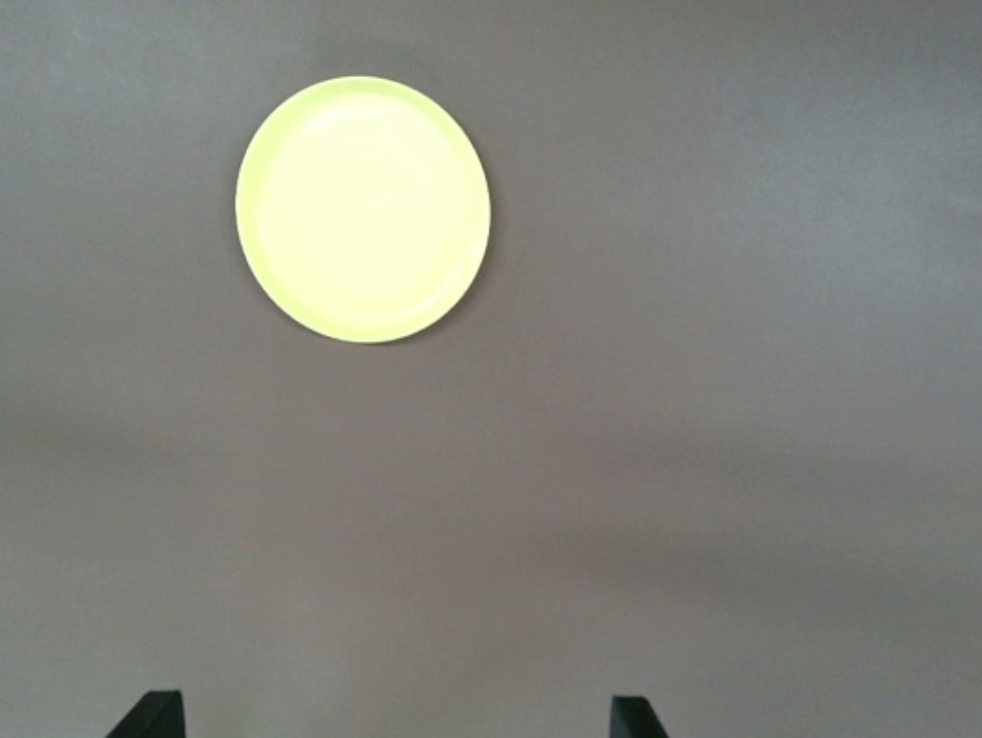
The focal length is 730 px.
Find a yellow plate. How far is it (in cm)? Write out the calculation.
Pixel: (363, 195)
Edge pixels: (363, 77), (363, 340)
Apparent size = 340 - 77 = 263 px
Actual size ≈ 18.6 cm
Depth = focal length × actual size / apparent size = 730 × 18.6 / 263 = 51.6 cm
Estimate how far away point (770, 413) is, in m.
0.587
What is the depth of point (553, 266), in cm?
55.4
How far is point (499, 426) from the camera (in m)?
0.592
